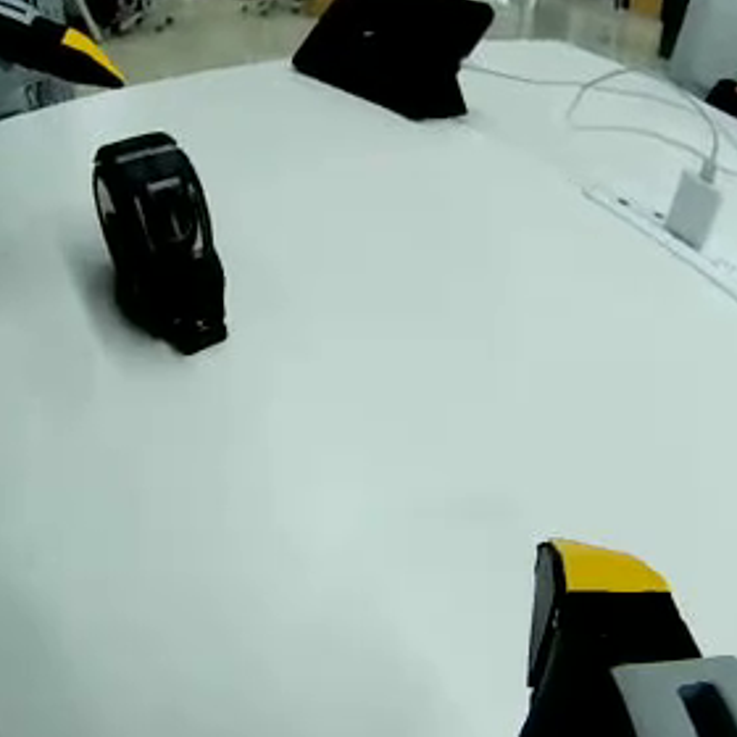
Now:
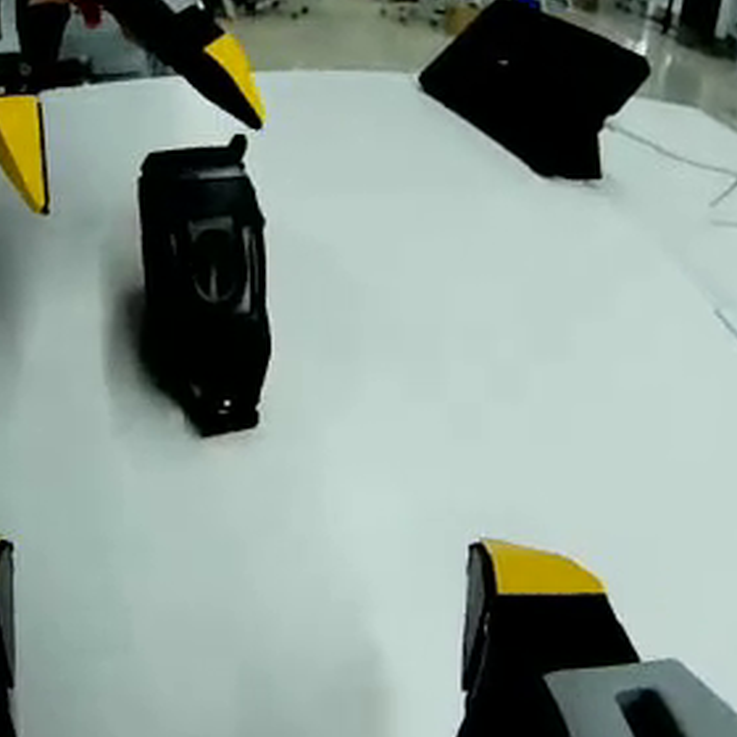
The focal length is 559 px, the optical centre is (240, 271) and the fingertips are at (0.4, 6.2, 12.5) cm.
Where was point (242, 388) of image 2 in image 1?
[210, 309]
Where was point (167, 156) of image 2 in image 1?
[116, 146]
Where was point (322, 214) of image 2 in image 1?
[227, 206]
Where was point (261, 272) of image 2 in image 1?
[207, 219]
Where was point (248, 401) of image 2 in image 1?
[217, 318]
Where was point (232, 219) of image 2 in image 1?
[179, 179]
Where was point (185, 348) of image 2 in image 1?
[160, 286]
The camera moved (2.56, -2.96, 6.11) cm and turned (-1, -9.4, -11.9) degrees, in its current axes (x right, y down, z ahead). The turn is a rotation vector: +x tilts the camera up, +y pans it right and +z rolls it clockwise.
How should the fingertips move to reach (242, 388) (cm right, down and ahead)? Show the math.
Match in image 1: (210, 309)
Lens distortion: small
Corrected for the turn = (210, 309) rotated by (1, 9.4, 11.9) degrees = (295, 302)
Parallax in y = 302 - 388 = -86 px
Pixels from centre = 302 - 271 = 31 px
Depth = (focal length * move down - pixels from centre * move ahead) / parallax = (559 * (-2.96) - 31 * 6.11) / (-86) = (-1654.64 - 189.41) / (-86) = -1844.05 / (-86) = 21.4 cm
Right of the camera = (x - centre x) * depth / focal length = (242 - 240) * 21.4 / 559 = 0.1 cm
Down from the camera = (y - centre y) * depth / focal length = (388 - 271) * 21.4 / 559 = 4.5 cm
From the fingertips = (right, down, depth) - fingertips = (0.1, 4.5, 21.4) - (0.4, 6.2, 12.5) = (-0.3, -1.7, 8.9) cm
If I closed now, would that point be between the fingertips? no
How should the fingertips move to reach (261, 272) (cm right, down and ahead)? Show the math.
Match in image 1: (207, 219)
Lens distortion: small
Corrected for the turn = (207, 219) rotated by (1, 9.4, 11.9) degrees = (311, 213)
Parallax in y = 213 - 272 = -59 px
Pixels from centre = 213 - 271 = -58 px
Depth = (focal length * move down - pixels from centre * move ahead) / parallax = (559 * (-2.96) - (-58) * 6.11) / (-59) = (-1654.64 - (-354.38)) / (-59) = -1300.26 / (-59) = 22.0 cm
Right of the camera = (x - centre x) * depth / focal length = (261 - 240) * 22.0 / 559 = 0.8 cm
Down from the camera = (y - centre y) * depth / focal length = (272 - 271) * 22.0 / 559 = 0.0 cm
From the fingertips = (right, down, depth) - fingertips = (0.8, 0.0, 22.0) - (0.4, 6.2, 12.5) = (0.4, -6.2, 9.5) cm
If I closed now, would that point be between the fingertips? no
